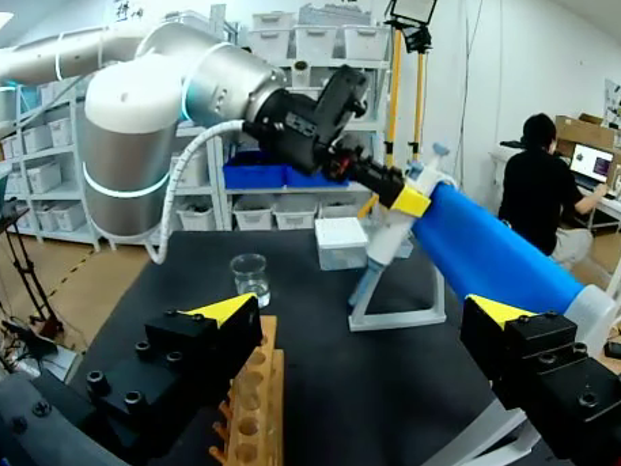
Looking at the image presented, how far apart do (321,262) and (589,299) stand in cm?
53.8

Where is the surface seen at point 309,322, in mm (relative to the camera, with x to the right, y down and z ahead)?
(-6, 154, 478)

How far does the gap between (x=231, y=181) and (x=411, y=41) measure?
1595mm

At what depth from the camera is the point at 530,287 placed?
0.423ft

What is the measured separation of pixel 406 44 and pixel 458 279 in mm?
2062

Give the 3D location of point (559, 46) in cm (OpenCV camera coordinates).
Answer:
(264.1, -199.6, 171.7)

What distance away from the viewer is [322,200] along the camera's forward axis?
2.292 m

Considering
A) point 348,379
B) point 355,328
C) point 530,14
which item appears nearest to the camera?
point 348,379

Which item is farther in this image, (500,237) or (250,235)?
(250,235)

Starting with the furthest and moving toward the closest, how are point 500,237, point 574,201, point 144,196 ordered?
point 574,201 → point 144,196 → point 500,237

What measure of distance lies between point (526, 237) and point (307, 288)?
1.281 metres

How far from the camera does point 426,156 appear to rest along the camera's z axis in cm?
234.3

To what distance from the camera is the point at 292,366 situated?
15.49 inches

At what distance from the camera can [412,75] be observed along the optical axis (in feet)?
6.538

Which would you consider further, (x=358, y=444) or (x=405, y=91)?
(x=405, y=91)

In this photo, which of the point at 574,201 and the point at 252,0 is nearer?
the point at 574,201

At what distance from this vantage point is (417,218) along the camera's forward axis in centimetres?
28.7

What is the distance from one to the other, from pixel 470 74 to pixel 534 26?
1113mm

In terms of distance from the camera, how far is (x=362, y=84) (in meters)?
0.243

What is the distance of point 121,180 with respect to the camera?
0.684 ft

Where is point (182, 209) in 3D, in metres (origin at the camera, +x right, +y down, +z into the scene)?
(-1.023, -0.154, 2.121)

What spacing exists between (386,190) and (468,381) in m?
0.299

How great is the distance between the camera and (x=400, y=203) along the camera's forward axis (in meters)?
0.259
